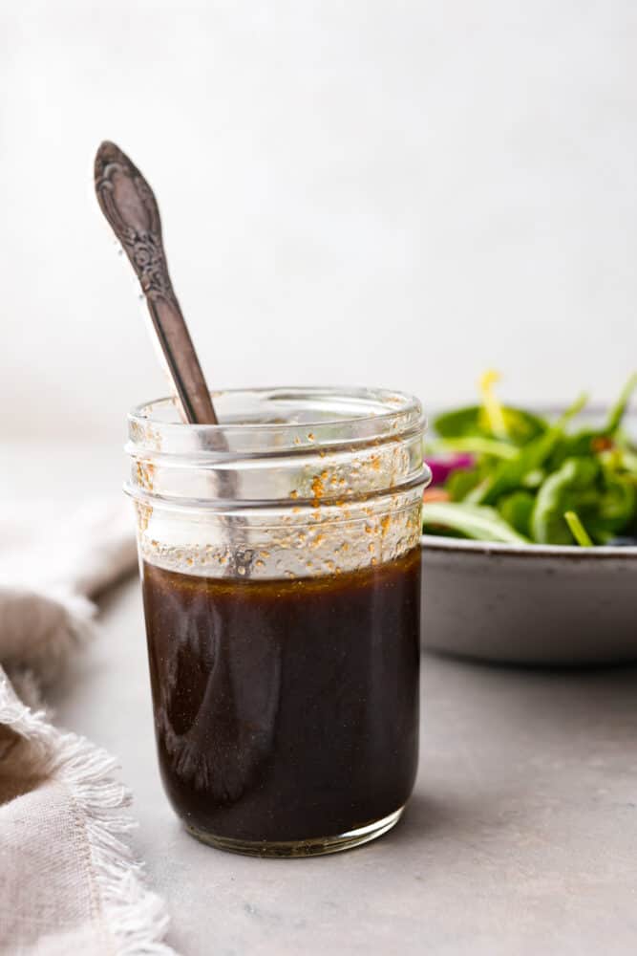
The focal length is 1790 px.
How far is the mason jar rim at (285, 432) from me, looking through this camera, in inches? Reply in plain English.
From the lens, the mason jar rim at (285, 432) is about 16.8in away.
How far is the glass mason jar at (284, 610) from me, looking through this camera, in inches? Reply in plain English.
From the lens, the glass mason jar at (284, 610) is about 16.0in away.
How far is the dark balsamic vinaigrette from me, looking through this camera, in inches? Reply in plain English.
From the lens, the dark balsamic vinaigrette is about 16.1in away.
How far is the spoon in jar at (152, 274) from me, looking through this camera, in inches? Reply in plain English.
From the lens, the spoon in jar at (152, 274) is about 16.8in away.
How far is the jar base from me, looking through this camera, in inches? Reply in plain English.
From the lens, the jar base is about 16.4in away.
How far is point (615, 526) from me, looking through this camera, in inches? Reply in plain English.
From the lens, point (615, 526) is about 22.4in away.
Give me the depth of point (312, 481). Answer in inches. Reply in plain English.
Point (312, 481) sits 16.0in from the camera.
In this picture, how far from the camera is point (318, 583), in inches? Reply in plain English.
From the viewpoint of this photo, point (318, 583) is 16.0in away.
